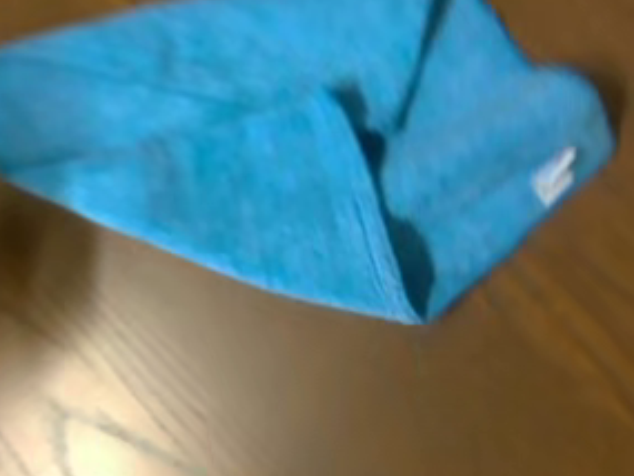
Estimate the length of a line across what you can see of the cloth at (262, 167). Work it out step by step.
True span ≈ 30.0 cm
Edge pixels: (73, 209), (596, 95)
Span in the image = √((596 - 73)² + (209 - 95)²) = 535 px
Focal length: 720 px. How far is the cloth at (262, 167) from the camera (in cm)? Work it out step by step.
Distance = focal length · true span / span in the image = 720 · 30.0 / 535 = 40.4 cm
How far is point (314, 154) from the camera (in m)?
0.40
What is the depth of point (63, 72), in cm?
44.7
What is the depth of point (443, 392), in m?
0.40
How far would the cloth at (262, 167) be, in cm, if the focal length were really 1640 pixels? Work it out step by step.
Distance = focal length · true span / span in the image = 1640 · 30.0 / 535 = 92.0 cm
